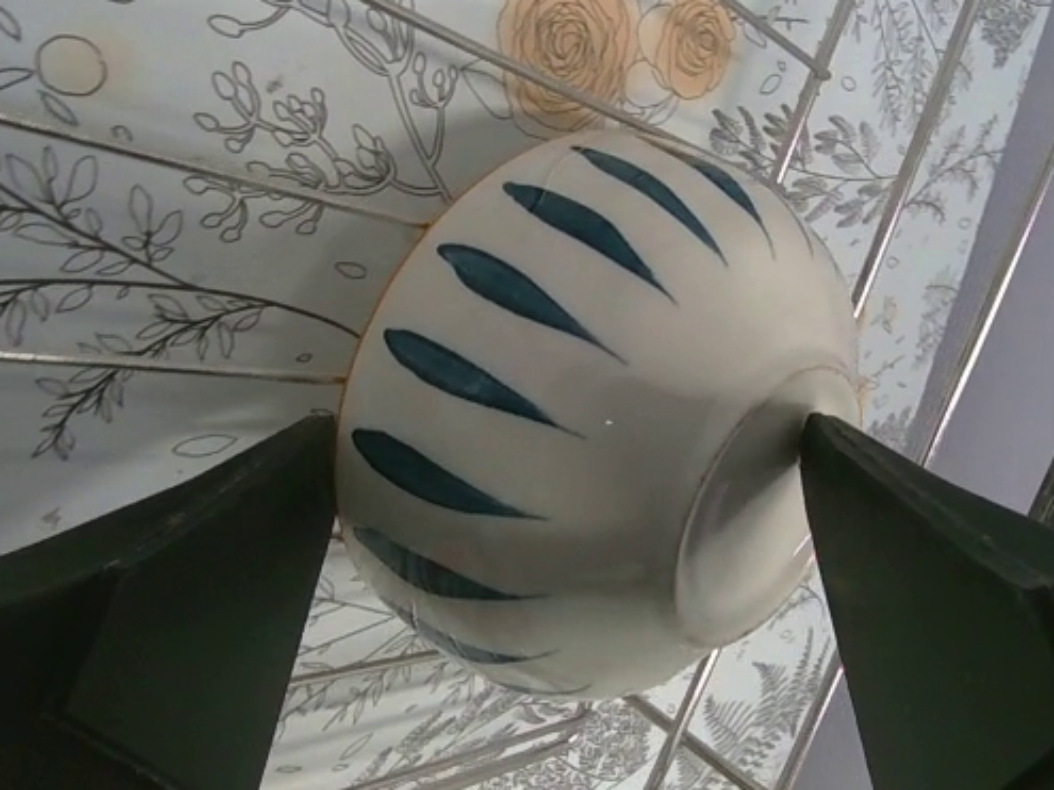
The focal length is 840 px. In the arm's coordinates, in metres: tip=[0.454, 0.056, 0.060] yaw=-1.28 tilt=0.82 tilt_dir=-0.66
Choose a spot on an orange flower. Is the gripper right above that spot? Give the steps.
Orange flower: at (690, 30)
Where the gripper would land: (567, 434)
Gap right in the picture: about 0.079 m
Gap up in the picture: about 0.060 m
Picture right, in the arm's axes = (cos(yaw), sin(yaw)) = (cos(-1.28), sin(-1.28)) = (0.287, -0.958)
Picture up, in the arm's axes = (-sin(yaw), cos(yaw)) = (0.958, 0.287)
Move = gap right * picture right + gap up * picture up = 0.079 * (0.287, -0.958) + 0.060 * (0.958, 0.287) = (0.080, -0.058) m
New position = tip + move = (0.454, 0.056) + (0.080, -0.058) = (0.534, -0.002) m
Distance to move = sqrt(0.080^2 + (-0.058)^2) = 0.099 m
Lined up (within 0.02 m)? 0.099 >= 0.02, so no
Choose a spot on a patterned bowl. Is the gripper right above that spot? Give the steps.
Patterned bowl: at (597, 360)
Where the gripper would land: (567, 434)
Gap right in the picture: about -0.011 m, after correcting for the viewing angle (in raw pixels, the point is right of the landing spot)
Gap up in the picture: about 0.025 m
Picture right, in the arm's axes = (cos(yaw), sin(yaw)) = (cos(-1.28), sin(-1.28)) = (0.287, -0.958)
Picture up, in the arm's axes = (-sin(yaw), cos(yaw)) = (0.958, 0.287)
Move = gap right * picture right + gap up * picture up = -0.011 * (0.287, -0.958) + 0.025 * (0.958, 0.287) = (0.021, 0.018) m
New position = tip + move = (0.454, 0.056) + (0.021, 0.018) = (0.475, 0.074) m
Distance to move = sqrt(0.021^2 + 0.018^2) = 0.028 m
Lined up (within 0.02 m)? 0.028 >= 0.02, so no
